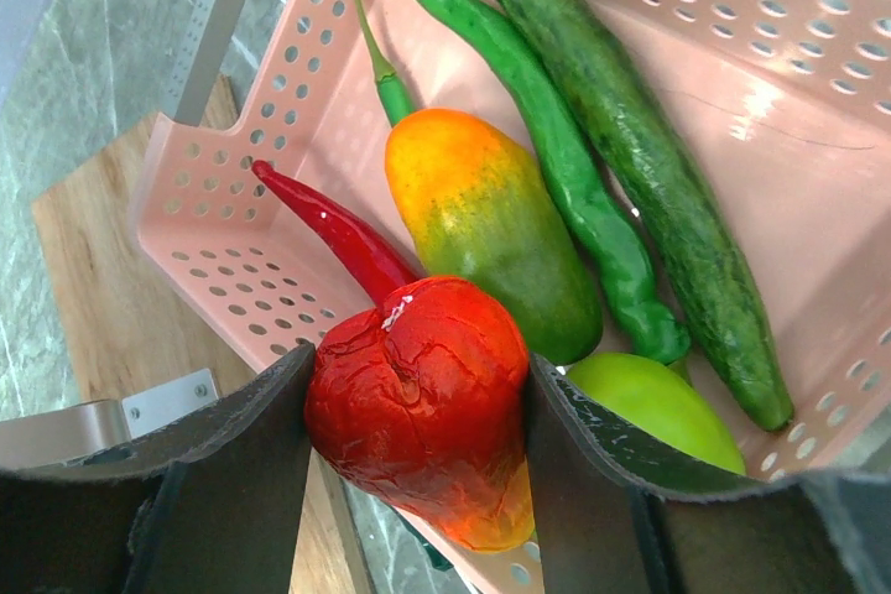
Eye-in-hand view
By how much should the gripper move forward to bring its tips level with the red chili, in m?
=> Approximately 0.11m.
How far is the lime-green apple from where the fingertips are, in m?
=> That's about 0.08m.
How far off is the red-orange fake fruit from the hand's fingertips, in m?
=> Estimated at 0.04m.
Exercise: find the lateral displacement from the fingertips to the red chili. I need it in m.
=> I'd say 0.05m to the left.
